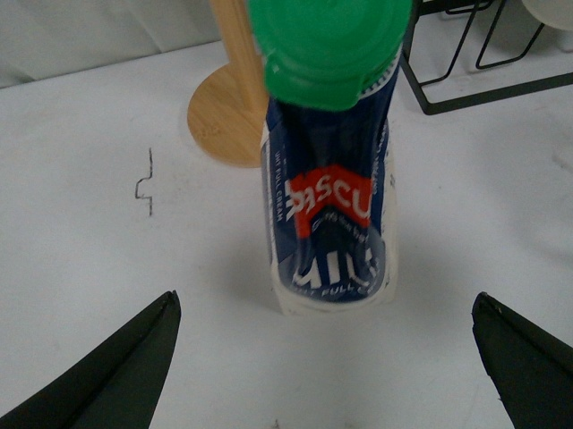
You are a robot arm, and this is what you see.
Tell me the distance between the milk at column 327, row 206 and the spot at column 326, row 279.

3.1 centimeters

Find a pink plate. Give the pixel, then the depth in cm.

No pink plate in view, so I can't say.

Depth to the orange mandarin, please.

There isn't an orange mandarin in this view.

